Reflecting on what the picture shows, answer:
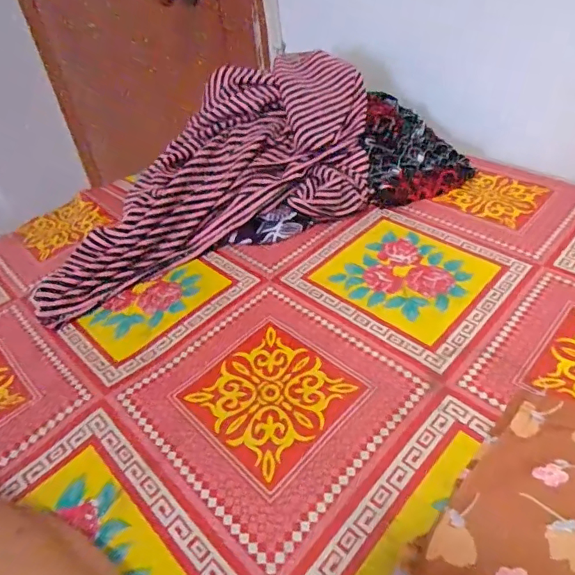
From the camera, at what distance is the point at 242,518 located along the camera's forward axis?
0.26m

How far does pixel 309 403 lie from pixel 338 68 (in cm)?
35.8

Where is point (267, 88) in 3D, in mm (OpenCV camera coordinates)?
(-20, -201, 458)

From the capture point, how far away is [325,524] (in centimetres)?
25.1

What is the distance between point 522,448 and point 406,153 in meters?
0.32

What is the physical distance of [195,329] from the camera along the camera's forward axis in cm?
36.3

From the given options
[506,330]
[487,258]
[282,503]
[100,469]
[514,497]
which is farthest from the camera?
[487,258]

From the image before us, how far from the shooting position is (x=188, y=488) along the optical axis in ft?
0.90

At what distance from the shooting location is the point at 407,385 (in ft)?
0.99

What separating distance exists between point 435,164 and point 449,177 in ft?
0.07

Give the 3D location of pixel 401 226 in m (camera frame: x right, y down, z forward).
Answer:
(0.105, -0.058, 0.428)

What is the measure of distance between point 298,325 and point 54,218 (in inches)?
12.13

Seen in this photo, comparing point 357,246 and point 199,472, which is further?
point 357,246

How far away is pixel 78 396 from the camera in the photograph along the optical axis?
32.2 centimetres

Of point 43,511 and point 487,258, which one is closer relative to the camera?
point 43,511

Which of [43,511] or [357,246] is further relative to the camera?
[357,246]

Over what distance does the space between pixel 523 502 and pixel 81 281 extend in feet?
1.10

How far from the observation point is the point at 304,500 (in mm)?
260

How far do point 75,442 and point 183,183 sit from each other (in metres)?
0.23

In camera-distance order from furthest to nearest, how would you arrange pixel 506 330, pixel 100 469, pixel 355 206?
pixel 355 206 > pixel 506 330 > pixel 100 469

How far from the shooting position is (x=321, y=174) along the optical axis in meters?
0.43

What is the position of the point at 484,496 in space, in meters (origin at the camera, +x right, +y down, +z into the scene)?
(0.094, 0.098, 0.232)

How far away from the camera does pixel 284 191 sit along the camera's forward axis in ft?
1.41
